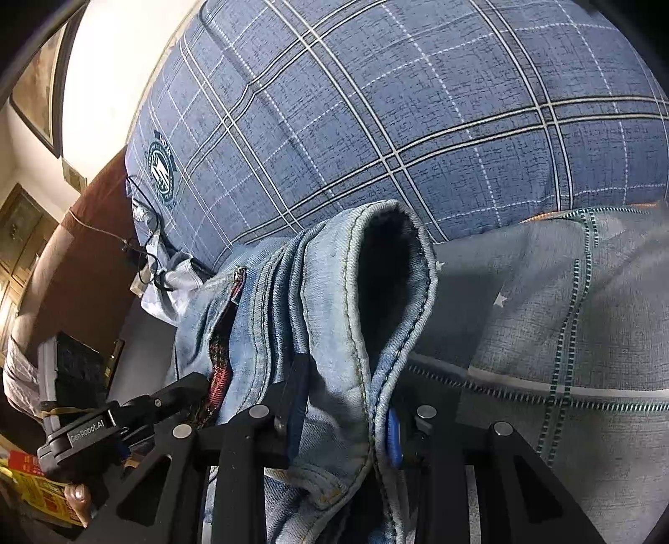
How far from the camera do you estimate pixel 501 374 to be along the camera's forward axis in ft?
0.454

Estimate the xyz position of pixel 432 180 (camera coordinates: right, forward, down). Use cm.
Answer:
(9.0, 21.2, -10.7)

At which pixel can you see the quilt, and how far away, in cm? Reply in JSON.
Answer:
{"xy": [418, 104], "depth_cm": 16.6}

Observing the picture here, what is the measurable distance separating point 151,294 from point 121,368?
0.651 feet

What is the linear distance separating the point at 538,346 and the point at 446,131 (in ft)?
0.597

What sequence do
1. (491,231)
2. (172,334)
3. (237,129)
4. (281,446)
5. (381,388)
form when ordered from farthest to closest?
(172,334) > (237,129) > (491,231) > (381,388) > (281,446)

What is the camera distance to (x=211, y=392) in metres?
0.151

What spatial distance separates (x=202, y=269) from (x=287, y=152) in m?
0.365

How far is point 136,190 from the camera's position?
1.452 ft

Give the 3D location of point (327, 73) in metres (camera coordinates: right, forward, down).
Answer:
(-0.008, 0.174, -0.205)

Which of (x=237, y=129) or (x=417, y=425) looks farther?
(x=237, y=129)

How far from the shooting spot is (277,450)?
6.4 centimetres

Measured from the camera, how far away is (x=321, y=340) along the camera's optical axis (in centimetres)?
10.4

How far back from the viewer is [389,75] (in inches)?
6.19

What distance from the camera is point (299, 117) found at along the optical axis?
8.61 inches

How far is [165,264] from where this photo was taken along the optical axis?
477 mm

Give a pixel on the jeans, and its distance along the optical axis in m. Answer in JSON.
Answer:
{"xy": [335, 301], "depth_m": 0.097}

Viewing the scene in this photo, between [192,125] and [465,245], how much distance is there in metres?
0.397

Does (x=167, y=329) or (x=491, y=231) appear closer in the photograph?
(x=491, y=231)
